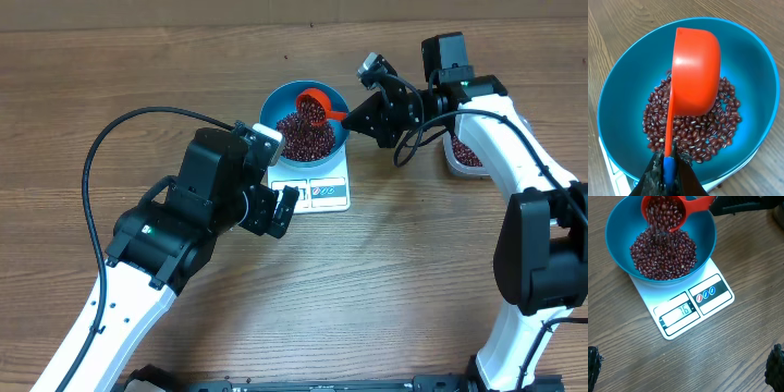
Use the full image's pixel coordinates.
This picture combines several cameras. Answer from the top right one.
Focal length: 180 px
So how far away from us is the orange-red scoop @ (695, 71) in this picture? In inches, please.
Roughly 4.3 in.
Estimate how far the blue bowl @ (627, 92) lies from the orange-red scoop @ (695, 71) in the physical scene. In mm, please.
approx 128 mm
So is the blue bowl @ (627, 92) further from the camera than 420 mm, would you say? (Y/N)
N.
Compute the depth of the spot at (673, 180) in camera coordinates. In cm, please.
It's roughly 7.4 cm from the lens.
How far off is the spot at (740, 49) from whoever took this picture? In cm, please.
The depth is 18.2 cm.
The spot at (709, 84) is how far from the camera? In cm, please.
Close to 11.4 cm.
